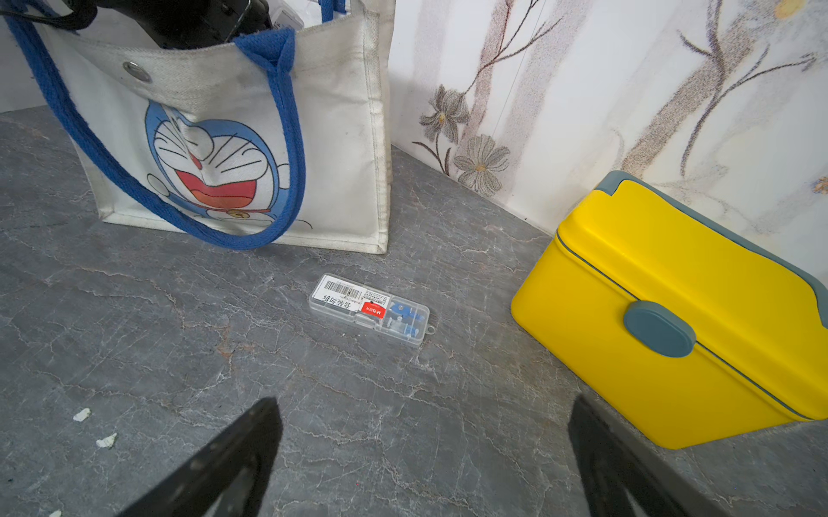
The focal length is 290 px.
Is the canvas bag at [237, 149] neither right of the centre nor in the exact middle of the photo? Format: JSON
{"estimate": "yes"}
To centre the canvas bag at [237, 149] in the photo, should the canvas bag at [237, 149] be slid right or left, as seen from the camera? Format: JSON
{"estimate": "right"}
